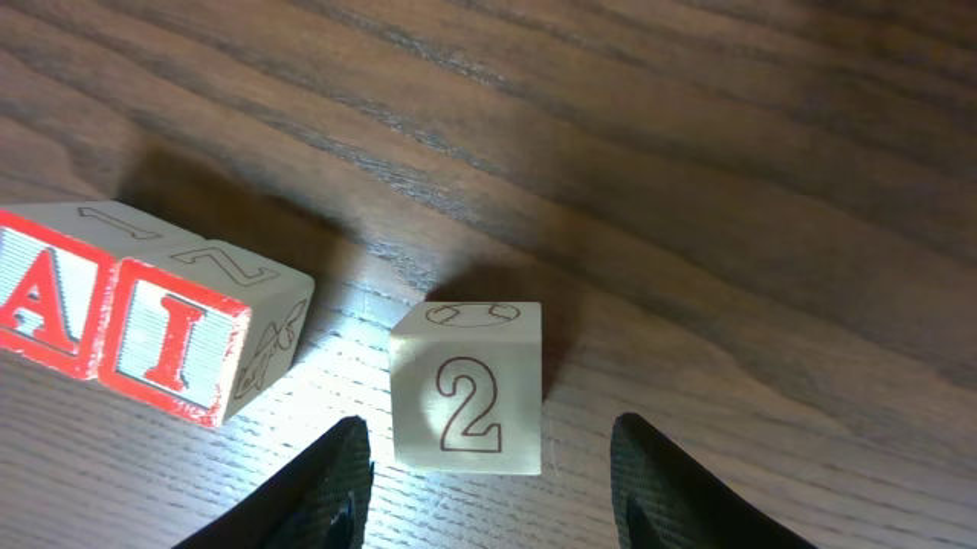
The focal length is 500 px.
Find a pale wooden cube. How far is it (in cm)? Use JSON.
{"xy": [211, 302], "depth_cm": 9.9}
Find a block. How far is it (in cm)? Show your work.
Location: (466, 345)
Opposite edges: (391, 388), (541, 388)
Size in pixels = 541 − 391 = 150 px
Physical size ≈ 3.0 cm
Depth = focal length × physical size / size in pixels = 500 × 3.0 / 150 = 10.0 cm
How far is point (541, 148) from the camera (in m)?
0.116
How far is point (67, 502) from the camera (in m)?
0.148
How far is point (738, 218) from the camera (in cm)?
11.4
